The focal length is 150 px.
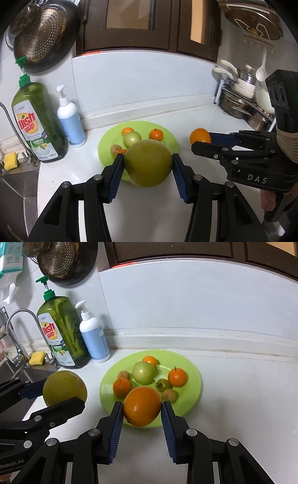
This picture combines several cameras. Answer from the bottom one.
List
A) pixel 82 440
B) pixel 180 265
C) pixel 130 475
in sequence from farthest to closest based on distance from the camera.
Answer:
1. pixel 180 265
2. pixel 130 475
3. pixel 82 440

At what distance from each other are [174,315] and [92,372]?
0.27 m

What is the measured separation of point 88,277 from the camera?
1.092 feet

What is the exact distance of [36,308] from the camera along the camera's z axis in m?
0.43

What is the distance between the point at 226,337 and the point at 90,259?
422mm

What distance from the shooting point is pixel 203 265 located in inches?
10.42

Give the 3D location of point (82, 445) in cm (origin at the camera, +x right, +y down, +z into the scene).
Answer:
(-3.5, 4.4, 6.2)

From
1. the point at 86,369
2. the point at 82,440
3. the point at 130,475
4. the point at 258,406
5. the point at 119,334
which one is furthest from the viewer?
the point at 119,334

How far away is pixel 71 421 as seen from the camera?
264 millimetres

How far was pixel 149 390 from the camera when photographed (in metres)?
0.12

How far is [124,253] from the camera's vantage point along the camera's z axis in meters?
0.33

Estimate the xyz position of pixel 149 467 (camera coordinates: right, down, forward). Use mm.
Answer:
(3, 165, 185)

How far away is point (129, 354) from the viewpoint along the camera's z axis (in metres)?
0.43

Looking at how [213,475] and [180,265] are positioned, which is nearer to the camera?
[213,475]

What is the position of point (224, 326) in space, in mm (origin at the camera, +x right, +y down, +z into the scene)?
(207, -102, 352)

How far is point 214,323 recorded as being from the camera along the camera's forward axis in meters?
0.35

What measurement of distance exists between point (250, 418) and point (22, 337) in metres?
1.00

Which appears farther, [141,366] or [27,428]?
[141,366]

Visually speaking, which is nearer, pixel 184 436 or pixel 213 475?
pixel 213 475

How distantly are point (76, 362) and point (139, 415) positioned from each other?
0.35 metres

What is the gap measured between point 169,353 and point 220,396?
170 mm

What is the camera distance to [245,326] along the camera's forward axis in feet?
1.10

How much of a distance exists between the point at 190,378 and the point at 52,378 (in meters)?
0.26
